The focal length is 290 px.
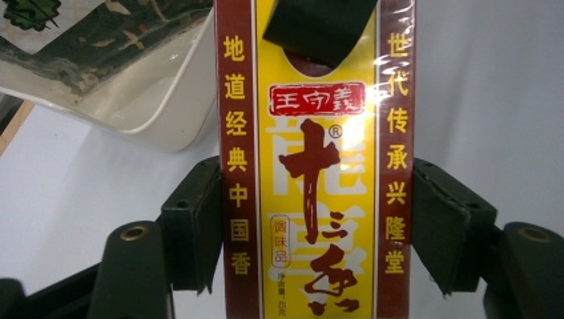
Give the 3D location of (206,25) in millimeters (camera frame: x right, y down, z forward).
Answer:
(-50, -88, 189)

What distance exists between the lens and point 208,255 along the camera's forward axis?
0.231 ft

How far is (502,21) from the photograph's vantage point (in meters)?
0.175

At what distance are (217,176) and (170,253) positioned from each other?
24mm

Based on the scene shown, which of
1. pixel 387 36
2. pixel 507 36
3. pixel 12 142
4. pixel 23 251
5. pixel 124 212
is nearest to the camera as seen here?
pixel 387 36

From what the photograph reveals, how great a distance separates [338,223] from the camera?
80 mm

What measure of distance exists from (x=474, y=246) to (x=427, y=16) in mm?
185

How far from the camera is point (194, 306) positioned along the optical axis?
180 mm

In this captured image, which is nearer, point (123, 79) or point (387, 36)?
point (387, 36)

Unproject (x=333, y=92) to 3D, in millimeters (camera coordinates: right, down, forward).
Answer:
(13, -18, 77)

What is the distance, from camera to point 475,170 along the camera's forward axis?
6.04 inches

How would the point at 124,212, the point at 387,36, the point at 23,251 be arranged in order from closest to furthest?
the point at 387,36, the point at 124,212, the point at 23,251

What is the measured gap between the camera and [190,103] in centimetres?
19.6

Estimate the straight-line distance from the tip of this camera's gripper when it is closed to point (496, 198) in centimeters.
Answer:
10.6

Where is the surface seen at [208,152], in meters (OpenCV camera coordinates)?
(-0.056, -0.006, 0.217)

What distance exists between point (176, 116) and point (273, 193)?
0.132m

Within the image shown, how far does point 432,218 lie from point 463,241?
0.011 meters

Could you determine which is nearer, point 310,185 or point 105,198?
point 310,185

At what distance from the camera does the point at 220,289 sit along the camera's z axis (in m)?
0.178

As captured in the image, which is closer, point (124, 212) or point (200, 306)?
point (200, 306)

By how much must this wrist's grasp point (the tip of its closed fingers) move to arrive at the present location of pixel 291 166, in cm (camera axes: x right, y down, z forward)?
(-0.7, -0.5, -3.5)

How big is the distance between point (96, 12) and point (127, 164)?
0.373ft

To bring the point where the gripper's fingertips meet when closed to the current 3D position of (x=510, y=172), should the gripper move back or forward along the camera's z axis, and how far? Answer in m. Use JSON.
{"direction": "forward", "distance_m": 0.034}

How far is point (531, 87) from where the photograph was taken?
0.518 feet

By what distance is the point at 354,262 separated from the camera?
0.264 feet

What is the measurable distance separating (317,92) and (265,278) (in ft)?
0.177

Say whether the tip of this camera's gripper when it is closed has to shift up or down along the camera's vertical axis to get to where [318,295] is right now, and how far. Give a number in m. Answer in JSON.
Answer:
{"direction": "down", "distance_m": 0.031}
